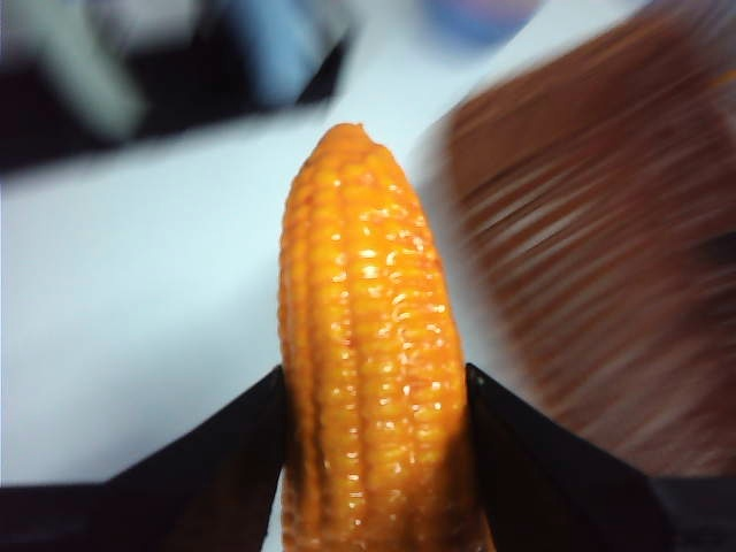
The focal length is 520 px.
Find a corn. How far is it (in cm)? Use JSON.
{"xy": [370, 368], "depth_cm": 10.6}
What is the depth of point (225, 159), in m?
0.484
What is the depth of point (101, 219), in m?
0.417
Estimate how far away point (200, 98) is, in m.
0.483
